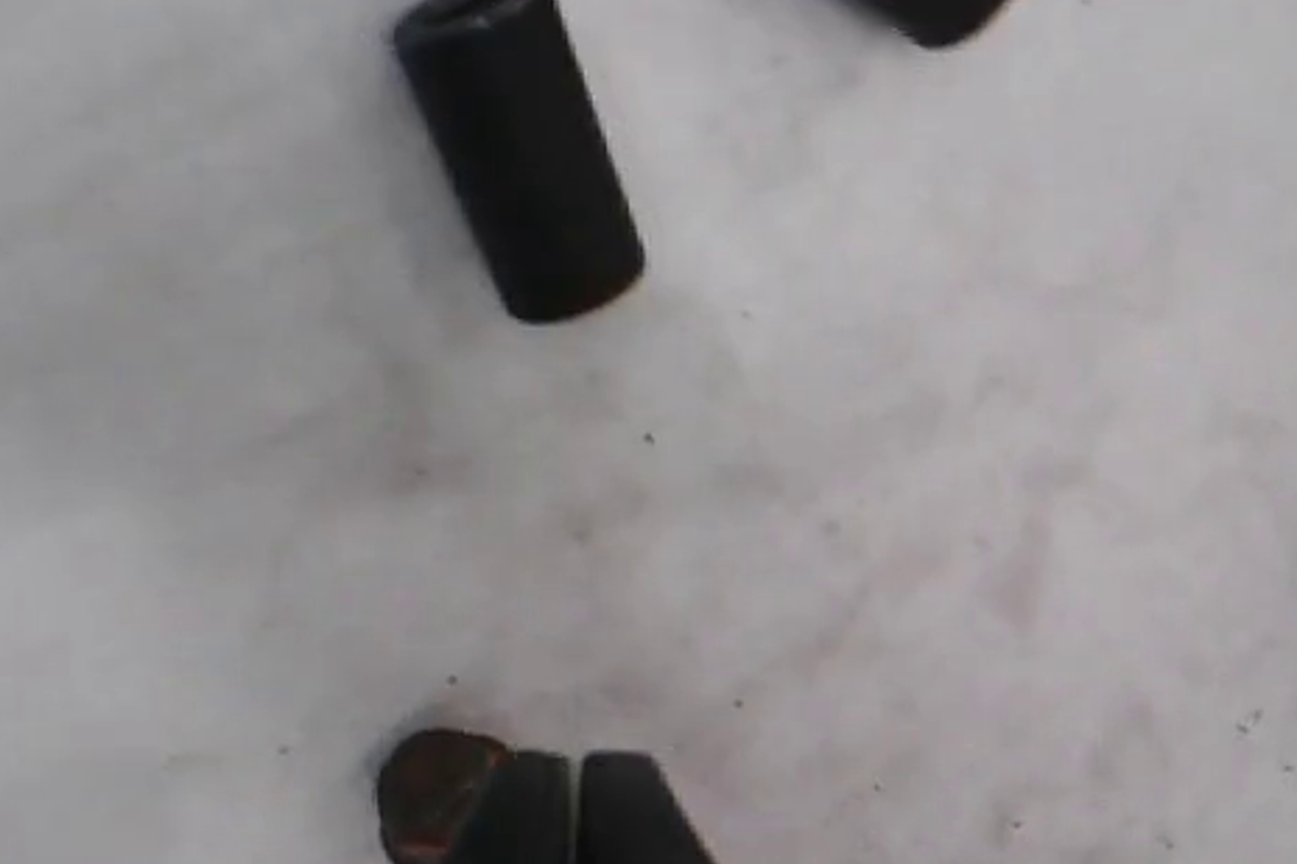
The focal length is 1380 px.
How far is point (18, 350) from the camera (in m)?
0.14
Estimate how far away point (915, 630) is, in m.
0.22
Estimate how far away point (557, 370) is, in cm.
17.2
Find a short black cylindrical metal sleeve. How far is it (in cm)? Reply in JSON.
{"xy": [484, 51], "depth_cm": 13.6}
